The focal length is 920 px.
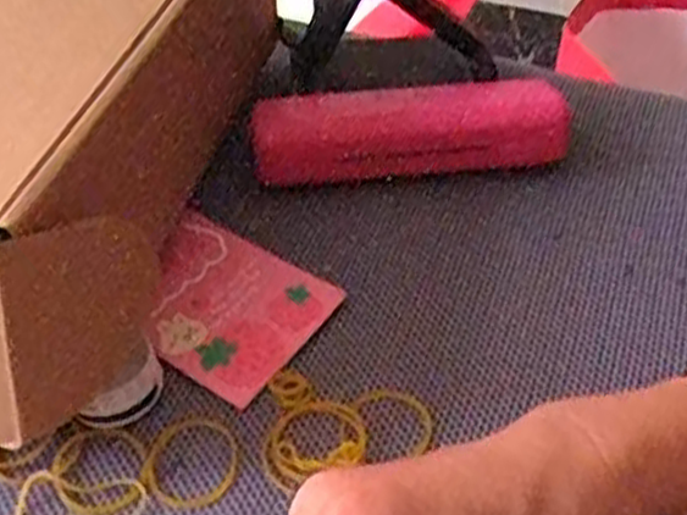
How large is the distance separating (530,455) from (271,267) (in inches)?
7.12

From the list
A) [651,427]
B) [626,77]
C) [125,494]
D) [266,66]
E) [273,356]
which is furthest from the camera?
[626,77]

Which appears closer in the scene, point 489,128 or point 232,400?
point 232,400

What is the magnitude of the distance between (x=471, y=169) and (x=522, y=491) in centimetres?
20.4

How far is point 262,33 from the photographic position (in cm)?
47.6

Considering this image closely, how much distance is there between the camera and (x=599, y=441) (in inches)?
10.03

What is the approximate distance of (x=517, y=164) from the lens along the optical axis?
41.5 cm

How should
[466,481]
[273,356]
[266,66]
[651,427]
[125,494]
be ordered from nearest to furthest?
[466,481] < [651,427] < [125,494] < [273,356] < [266,66]

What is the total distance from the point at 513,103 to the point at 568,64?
1.053ft

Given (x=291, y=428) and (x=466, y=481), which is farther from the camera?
(x=291, y=428)

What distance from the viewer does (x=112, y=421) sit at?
0.354 m

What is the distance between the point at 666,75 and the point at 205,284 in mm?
476

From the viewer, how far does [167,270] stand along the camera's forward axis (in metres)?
0.407

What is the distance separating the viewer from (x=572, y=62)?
2.303 feet

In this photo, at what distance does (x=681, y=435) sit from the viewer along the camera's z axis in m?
0.263

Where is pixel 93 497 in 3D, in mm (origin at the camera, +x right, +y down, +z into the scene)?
(-90, 87, 335)

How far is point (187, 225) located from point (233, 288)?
46 mm

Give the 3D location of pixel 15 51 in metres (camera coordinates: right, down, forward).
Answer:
(-0.127, -0.080, 0.362)

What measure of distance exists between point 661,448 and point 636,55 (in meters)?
0.534

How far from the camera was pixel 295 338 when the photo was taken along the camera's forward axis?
377mm

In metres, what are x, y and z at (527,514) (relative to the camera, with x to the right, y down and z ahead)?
(0.047, 0.065, 0.233)

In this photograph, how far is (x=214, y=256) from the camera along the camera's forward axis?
41.0 centimetres
